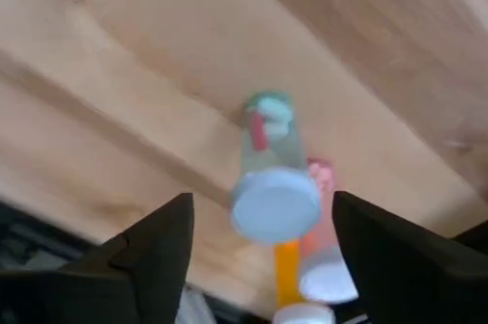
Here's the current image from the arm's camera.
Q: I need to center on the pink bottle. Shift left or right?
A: Right, no doubt.
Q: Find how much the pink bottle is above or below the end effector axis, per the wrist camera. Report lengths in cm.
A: Moving 3.2 cm down aligns it.
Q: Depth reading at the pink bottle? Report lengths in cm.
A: 11.7 cm from the camera.
